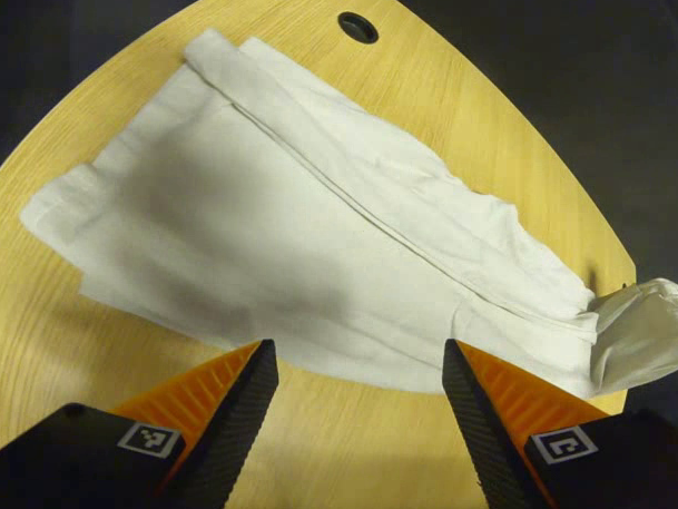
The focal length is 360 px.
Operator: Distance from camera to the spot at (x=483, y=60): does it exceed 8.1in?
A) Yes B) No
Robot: A
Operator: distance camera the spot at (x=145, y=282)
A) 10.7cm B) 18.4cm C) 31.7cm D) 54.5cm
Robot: B
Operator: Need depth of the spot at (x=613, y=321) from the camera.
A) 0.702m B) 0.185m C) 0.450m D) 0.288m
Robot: C
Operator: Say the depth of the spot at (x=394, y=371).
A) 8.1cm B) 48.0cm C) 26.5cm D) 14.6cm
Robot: C
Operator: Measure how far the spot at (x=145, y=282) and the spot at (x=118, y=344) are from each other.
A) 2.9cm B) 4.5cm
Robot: B
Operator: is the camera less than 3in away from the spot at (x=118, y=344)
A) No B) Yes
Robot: A
